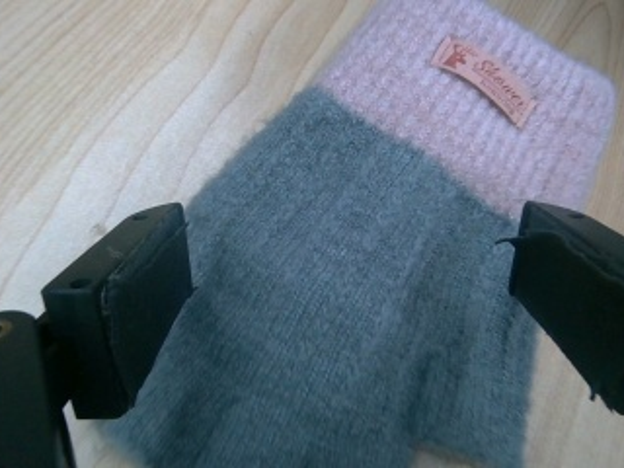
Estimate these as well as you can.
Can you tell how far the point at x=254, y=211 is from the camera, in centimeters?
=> 12.8 cm
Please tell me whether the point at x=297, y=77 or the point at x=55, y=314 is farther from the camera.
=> the point at x=297, y=77
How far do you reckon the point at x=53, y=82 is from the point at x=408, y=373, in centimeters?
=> 14.7 cm
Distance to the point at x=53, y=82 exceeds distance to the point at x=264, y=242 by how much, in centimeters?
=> 2.0 cm
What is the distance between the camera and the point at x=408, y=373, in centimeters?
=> 11.0 cm
